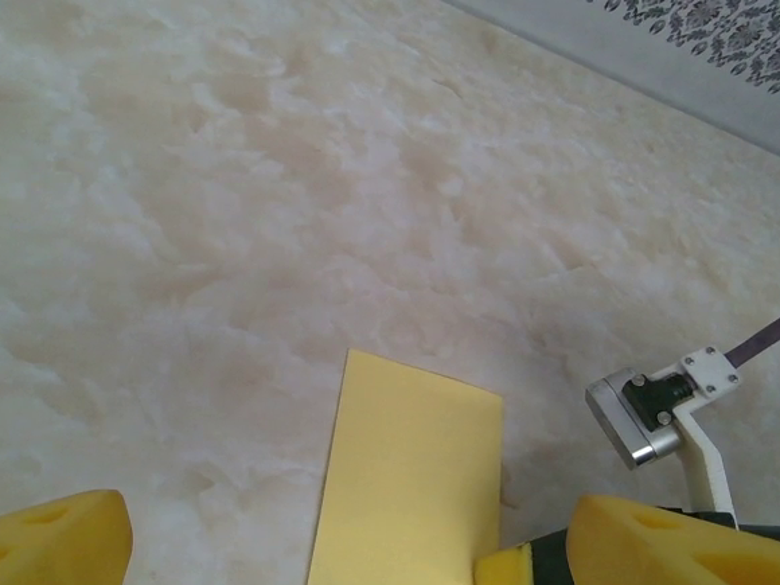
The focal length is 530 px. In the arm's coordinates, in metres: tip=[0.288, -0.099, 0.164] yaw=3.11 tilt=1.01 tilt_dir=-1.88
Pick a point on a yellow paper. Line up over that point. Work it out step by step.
Yellow paper: pixel (412, 491)
Where the gripper would land: (200, 570)
Error right in the picture ≈ 0.100 m
Error up in the picture ≈ 0.040 m
Picture right, in the arm's axes = (cos(yaw), sin(yaw)) = (cos(3.11), sin(3.11)) = (-1.000, 0.032)
Picture up, in the arm's axes = (-sin(yaw), cos(yaw)) = (-0.032, -1.000)
Move = error right · picture right + error up · picture up = 0.100 · (-1.000, 0.032) + 0.040 · (-0.032, -1.000) = (-0.101, -0.037) m
Target = tip + move = (0.288, -0.099) + (-0.101, -0.037) = (0.187, -0.136) m
Distance to move = √((-0.101)² + (-0.037)²) = 0.108 m
Lined up to begin with (within 0.02 m)? 0.108 ≥ 0.02, so no
